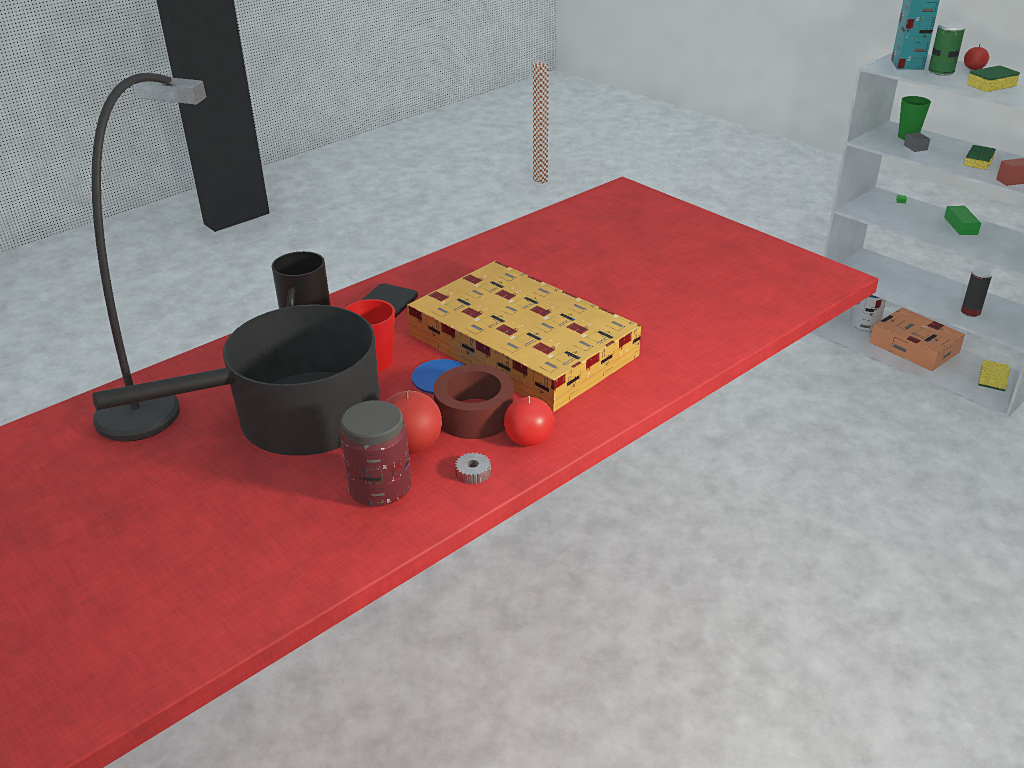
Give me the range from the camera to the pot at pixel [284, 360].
1.44 m

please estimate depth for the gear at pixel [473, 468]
1.26 m

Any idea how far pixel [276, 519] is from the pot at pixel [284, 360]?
0.31 m

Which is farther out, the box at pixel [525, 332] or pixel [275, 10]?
pixel [275, 10]

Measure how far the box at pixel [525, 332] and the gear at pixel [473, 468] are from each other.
0.27 m

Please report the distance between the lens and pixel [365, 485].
1.20 m

